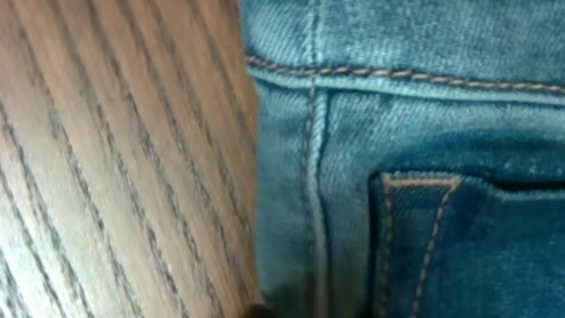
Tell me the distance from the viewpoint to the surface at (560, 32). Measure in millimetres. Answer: Around 86mm
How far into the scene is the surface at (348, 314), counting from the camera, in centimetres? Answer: Around 9.1cm
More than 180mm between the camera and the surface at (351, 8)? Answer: No
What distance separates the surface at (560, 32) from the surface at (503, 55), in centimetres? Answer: Around 1.1cm
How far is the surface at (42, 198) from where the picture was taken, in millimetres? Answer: Around 101mm
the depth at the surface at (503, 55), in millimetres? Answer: Around 86mm
